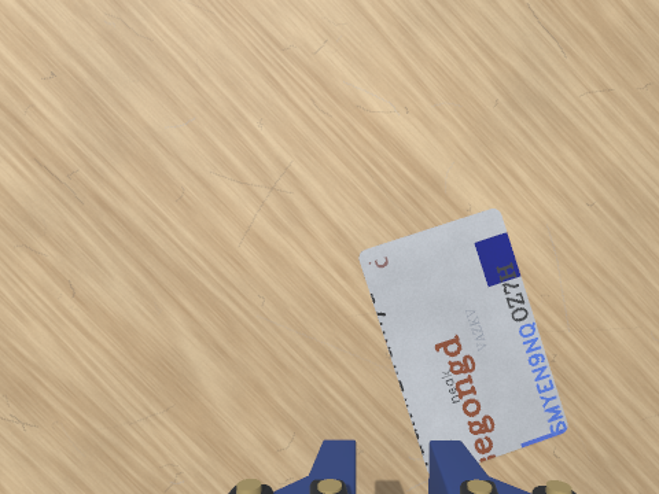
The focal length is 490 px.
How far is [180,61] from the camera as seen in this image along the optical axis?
17.5 cm

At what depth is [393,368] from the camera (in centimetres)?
17.4

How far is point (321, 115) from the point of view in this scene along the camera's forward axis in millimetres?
174

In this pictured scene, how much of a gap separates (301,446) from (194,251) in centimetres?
7.9

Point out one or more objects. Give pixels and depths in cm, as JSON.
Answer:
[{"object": "card", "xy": [464, 338], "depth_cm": 17.3}]

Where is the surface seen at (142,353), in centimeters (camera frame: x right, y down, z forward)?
(-6.5, 3.7, 17.6)

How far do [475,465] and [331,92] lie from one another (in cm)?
12.8

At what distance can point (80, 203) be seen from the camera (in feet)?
0.576

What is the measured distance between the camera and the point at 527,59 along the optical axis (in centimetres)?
17.3

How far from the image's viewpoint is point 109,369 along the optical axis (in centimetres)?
17.6

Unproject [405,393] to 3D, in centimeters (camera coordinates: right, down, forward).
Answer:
(2.7, 5.2, 17.3)

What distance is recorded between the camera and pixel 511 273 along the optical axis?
0.172m

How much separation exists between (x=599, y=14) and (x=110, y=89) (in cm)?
17.7

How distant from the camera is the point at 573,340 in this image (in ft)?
0.567

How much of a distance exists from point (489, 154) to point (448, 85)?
0.029 metres
